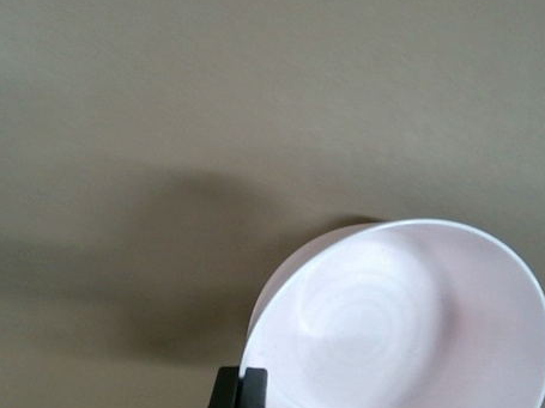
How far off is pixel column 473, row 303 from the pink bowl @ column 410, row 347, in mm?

39 mm

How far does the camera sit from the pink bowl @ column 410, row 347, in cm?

21.9 cm

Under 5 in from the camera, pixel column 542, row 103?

no

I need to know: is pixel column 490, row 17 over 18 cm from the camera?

yes

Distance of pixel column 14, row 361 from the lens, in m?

0.249 m

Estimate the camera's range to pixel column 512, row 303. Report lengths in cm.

18.3 cm

